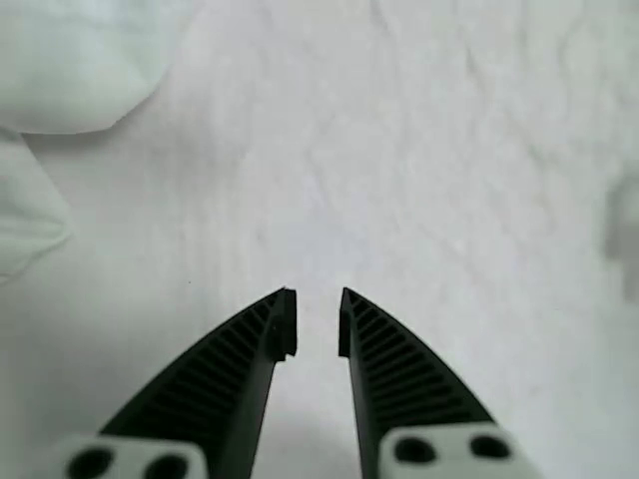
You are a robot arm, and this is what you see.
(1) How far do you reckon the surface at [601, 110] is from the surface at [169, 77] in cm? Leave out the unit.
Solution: 16.5
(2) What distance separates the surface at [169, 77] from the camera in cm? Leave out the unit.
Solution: 17.3
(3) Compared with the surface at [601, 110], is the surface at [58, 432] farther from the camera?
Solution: Yes.
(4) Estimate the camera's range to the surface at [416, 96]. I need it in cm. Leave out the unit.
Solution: 17.2
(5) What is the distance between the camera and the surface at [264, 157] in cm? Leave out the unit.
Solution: 18.0
